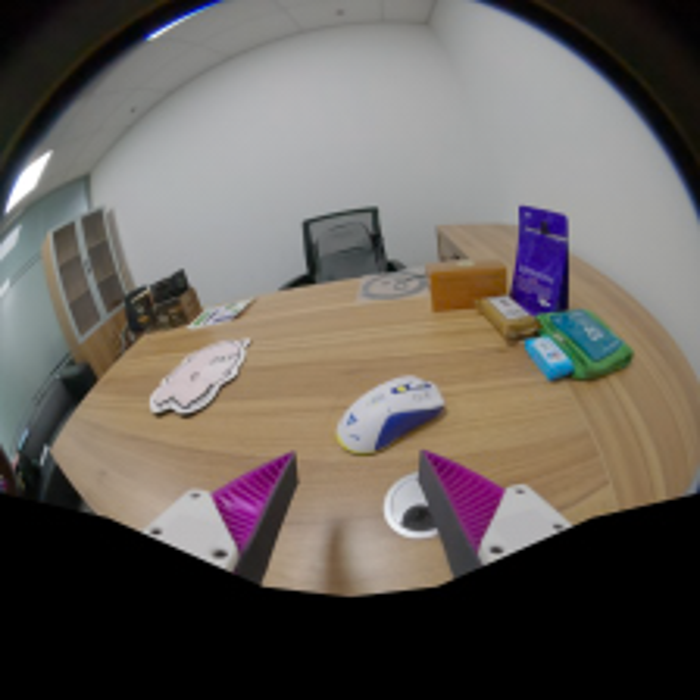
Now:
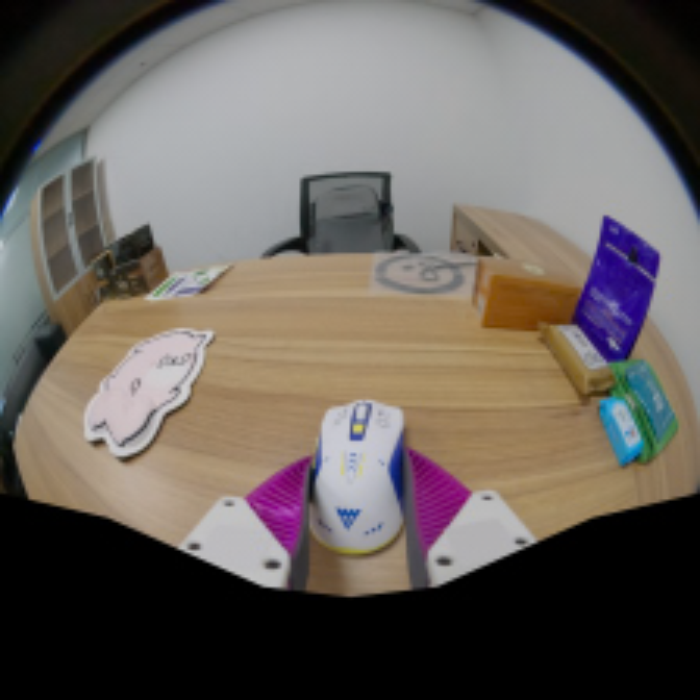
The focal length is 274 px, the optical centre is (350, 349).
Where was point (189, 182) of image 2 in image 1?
[201, 231]
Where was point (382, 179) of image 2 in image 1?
[371, 214]
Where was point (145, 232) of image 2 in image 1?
[180, 276]
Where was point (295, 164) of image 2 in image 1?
[295, 208]
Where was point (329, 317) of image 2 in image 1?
[329, 320]
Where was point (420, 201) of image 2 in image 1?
[409, 228]
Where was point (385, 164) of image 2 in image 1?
[374, 198]
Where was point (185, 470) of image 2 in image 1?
[238, 409]
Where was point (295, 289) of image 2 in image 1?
[305, 307]
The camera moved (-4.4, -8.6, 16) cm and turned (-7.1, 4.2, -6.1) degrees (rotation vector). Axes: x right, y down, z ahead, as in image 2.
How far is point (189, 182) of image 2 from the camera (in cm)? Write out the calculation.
Same point in image 1: (201, 231)
Lens distortion: too large to triangulate
Depth ≈ 137.8 cm
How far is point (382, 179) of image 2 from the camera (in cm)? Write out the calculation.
Same point in image 1: (371, 214)
Lens distortion: too large to triangulate
Depth ≈ 105.2 cm
